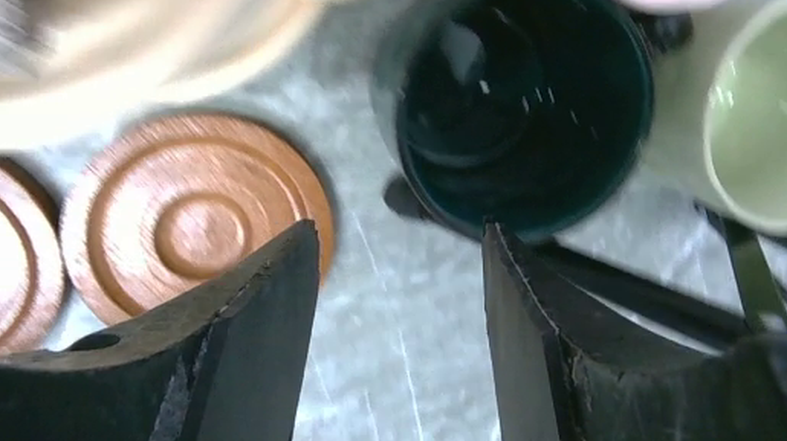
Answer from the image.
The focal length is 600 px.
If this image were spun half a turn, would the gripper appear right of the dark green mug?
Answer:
yes
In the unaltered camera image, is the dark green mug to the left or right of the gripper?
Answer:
right
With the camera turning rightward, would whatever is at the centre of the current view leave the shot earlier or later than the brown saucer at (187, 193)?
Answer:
later
